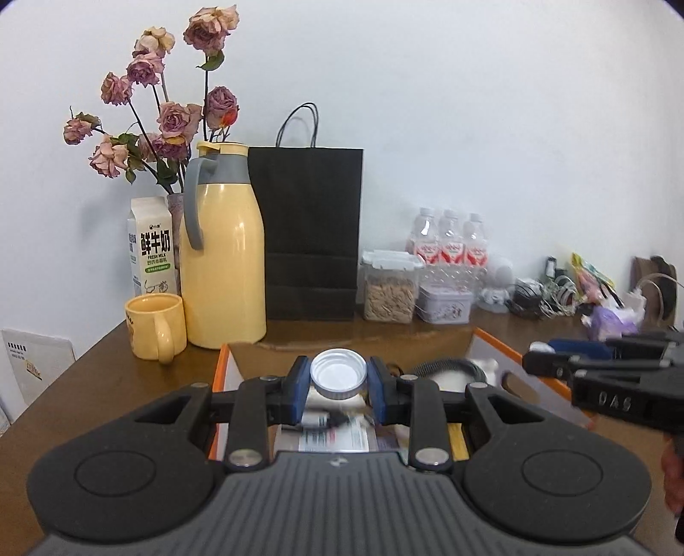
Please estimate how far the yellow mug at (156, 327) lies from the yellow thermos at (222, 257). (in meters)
The yellow thermos at (222, 257) lies at a distance from the yellow mug at (156, 327) of about 0.138 m.

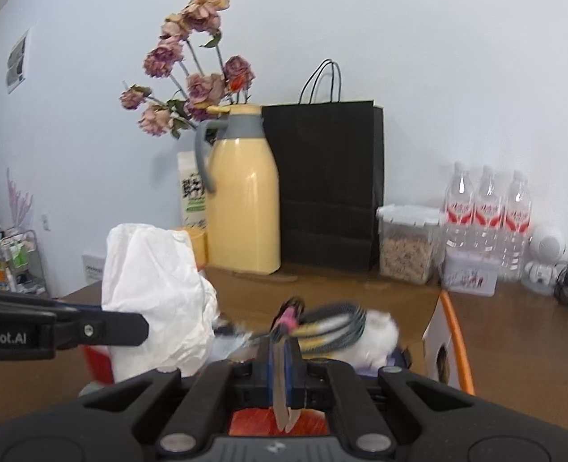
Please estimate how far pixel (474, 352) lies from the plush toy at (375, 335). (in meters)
The plush toy at (375, 335) lies at a distance from pixel (474, 352) of about 0.192 m.

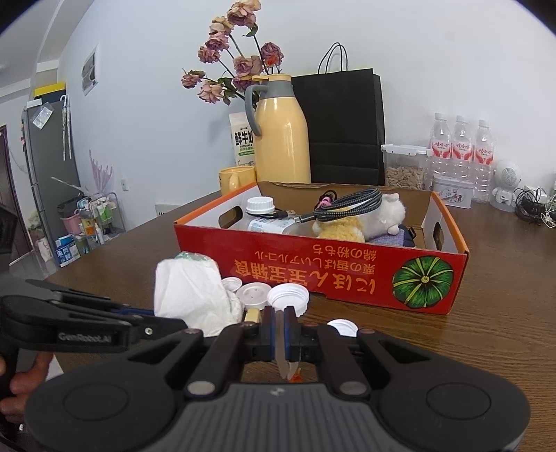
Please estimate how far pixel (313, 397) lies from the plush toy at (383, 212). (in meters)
The plush toy at (383, 212) lies at a distance from pixel (313, 397) of about 0.278 m.

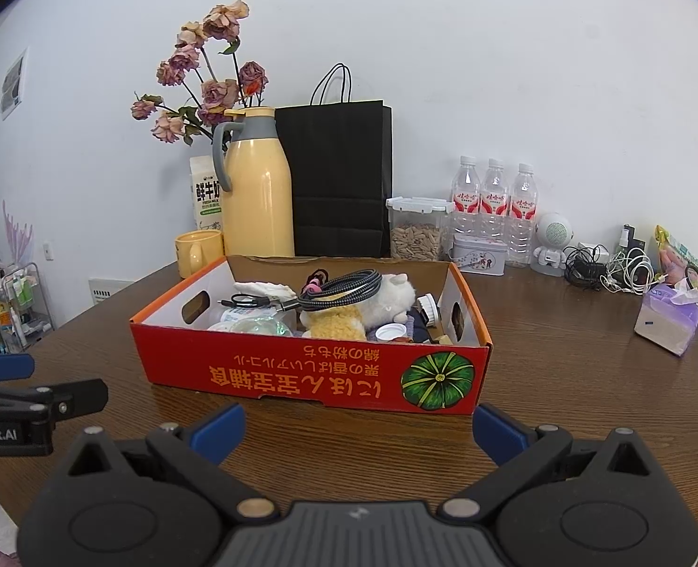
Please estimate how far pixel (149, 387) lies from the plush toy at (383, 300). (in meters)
The plush toy at (383, 300) lies at a distance from pixel (149, 387) of about 0.260 m.

